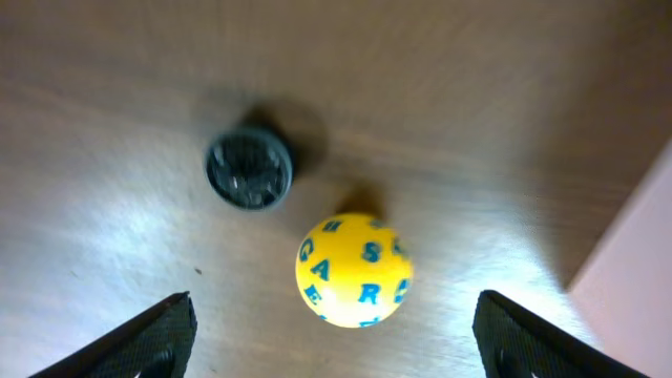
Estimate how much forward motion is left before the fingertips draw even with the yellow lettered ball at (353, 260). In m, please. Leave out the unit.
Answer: 0.069
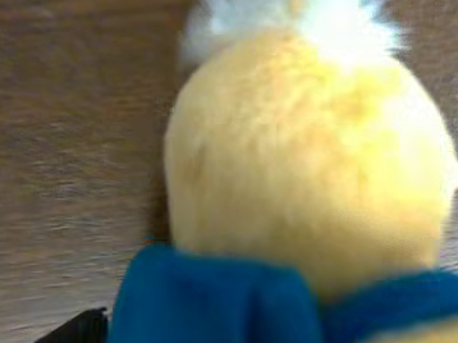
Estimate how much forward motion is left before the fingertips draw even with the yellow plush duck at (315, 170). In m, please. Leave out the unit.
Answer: 0.011
